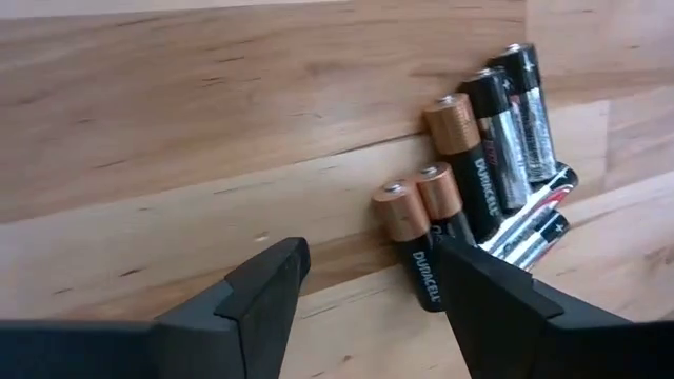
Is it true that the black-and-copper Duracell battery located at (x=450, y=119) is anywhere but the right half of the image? no
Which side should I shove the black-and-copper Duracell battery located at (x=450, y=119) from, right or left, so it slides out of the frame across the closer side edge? left
